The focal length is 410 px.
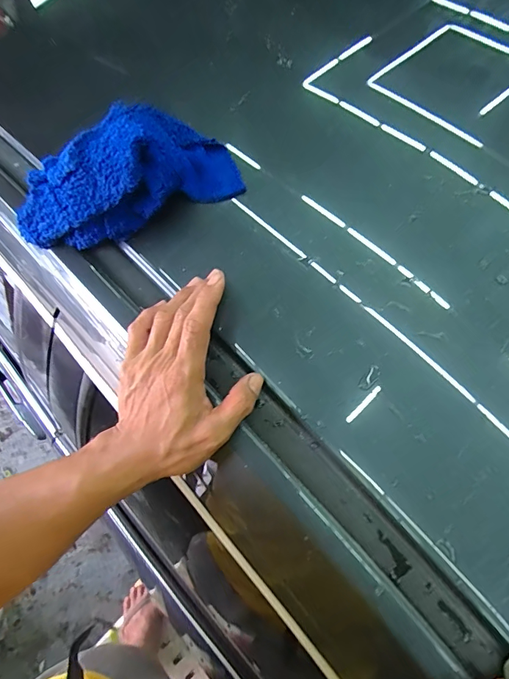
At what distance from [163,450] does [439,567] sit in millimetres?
226

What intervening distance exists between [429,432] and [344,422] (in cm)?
6.7

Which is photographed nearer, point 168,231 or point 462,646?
point 462,646

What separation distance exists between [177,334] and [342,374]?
142mm

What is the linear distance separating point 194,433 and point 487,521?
231 millimetres

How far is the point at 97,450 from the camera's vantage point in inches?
13.49

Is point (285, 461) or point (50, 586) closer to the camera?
point (285, 461)

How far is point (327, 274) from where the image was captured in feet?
1.204

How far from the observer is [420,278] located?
36.6cm

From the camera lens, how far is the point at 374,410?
13.18 inches

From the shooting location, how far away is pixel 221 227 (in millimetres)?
418

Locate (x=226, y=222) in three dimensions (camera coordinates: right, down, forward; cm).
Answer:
(-2.8, -11.9, 41.6)

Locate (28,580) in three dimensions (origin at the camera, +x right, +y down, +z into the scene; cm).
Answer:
(-18.5, 19.7, 33.5)

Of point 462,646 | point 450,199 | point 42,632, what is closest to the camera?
point 462,646

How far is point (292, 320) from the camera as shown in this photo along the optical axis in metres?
0.364

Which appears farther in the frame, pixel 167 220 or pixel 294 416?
pixel 167 220

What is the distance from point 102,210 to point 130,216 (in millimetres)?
25

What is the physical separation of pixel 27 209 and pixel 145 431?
0.253 m

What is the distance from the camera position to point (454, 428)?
0.324m

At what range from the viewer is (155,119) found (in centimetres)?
41.5

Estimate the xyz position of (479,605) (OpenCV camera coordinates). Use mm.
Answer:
(164, 193, 298)

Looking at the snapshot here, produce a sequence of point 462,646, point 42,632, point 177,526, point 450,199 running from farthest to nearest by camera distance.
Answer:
point 42,632
point 177,526
point 450,199
point 462,646

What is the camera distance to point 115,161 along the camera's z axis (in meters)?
0.359
